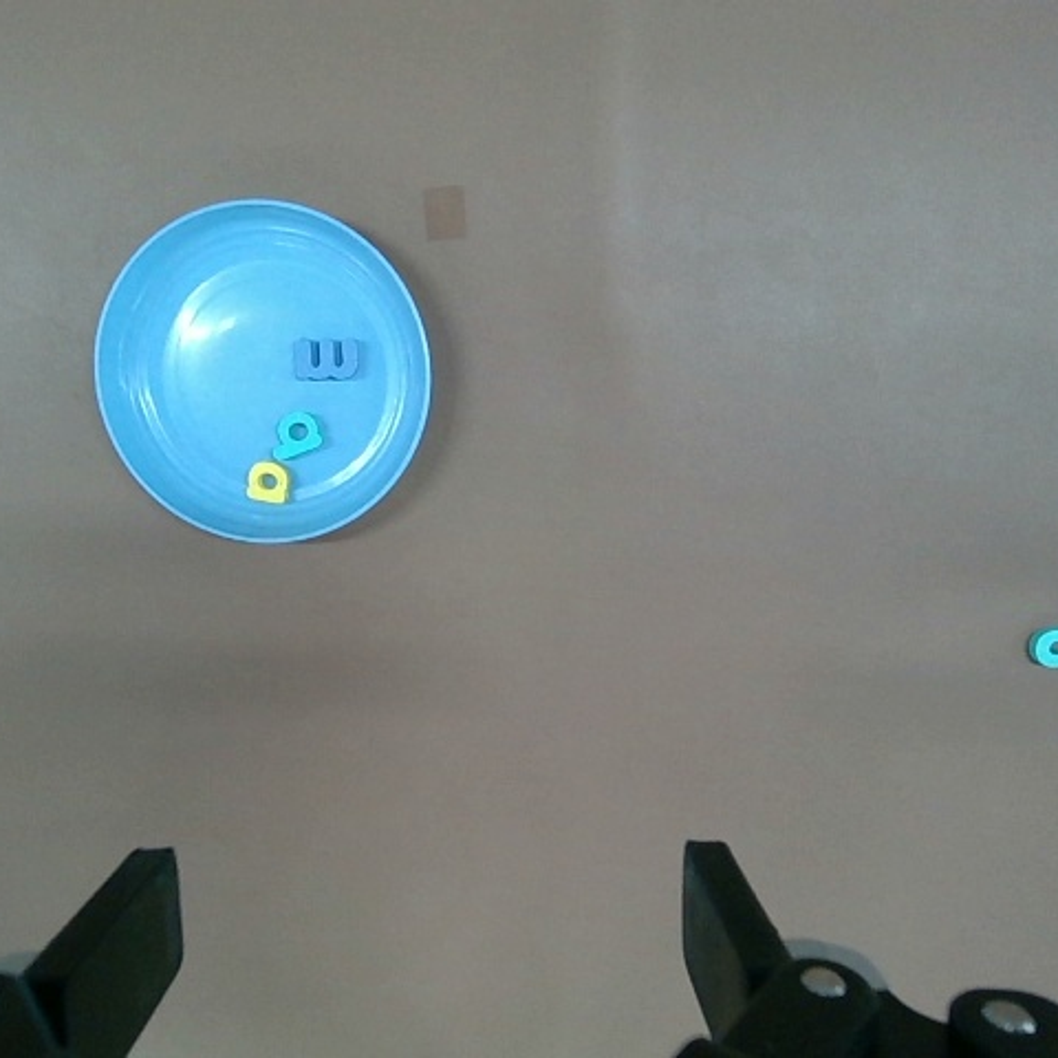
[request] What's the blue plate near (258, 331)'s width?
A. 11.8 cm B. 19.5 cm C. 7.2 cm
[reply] B. 19.5 cm
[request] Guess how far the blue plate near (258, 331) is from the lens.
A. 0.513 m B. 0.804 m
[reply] A. 0.513 m
